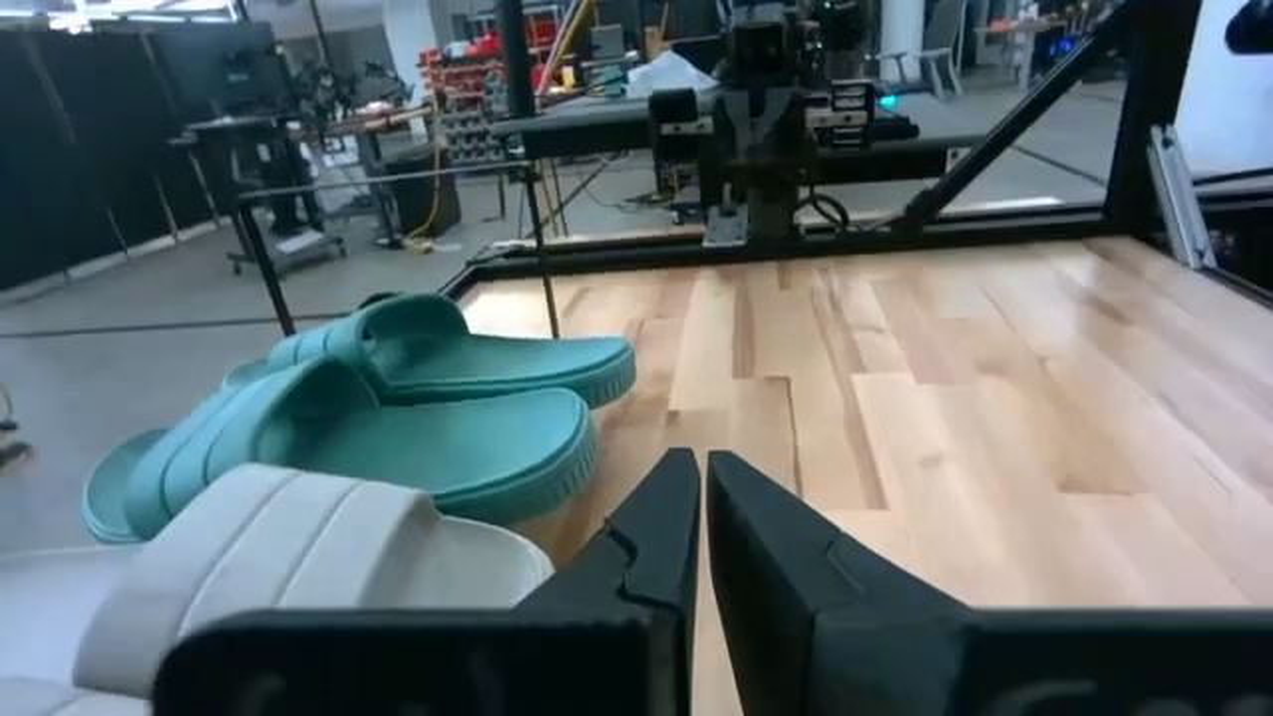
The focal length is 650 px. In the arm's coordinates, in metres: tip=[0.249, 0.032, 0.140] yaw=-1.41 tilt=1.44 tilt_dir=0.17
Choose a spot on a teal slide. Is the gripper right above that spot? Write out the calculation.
Teal slide: pixel (404, 341)
Going straight down, the gripper lands: below the image
Gap right in the image ≈ -0.177 m
Gap up in the image ≈ 0.290 m
Image right, in the arm's axes = (cos(yaw), sin(yaw)) = (cos(-1.41), sin(-1.41)) = (0.160, -0.987)
Image up, in the arm's axes = (-sin(yaw), cos(yaw)) = (0.987, 0.160)
Move = gap right * image right + gap up * image up = -0.177 * (0.160, -0.987) + 0.290 * (0.987, 0.160) = (0.258, 0.221) m
New position = tip + move = (0.249, 0.032) + (0.258, 0.221) = (0.507, 0.253) m
Length of the move = sqrt(0.258^2 + 0.221^2) = 0.340 m
Lined up (within 0.02 m)? 0.340 >= 0.02, so no
